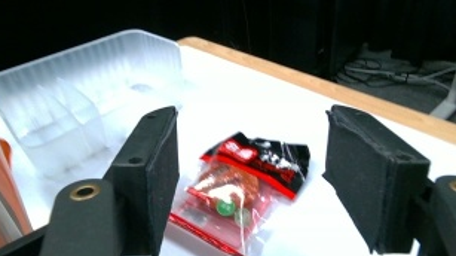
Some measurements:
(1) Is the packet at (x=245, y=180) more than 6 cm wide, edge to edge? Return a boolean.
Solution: true
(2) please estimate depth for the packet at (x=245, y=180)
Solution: 32.2 cm
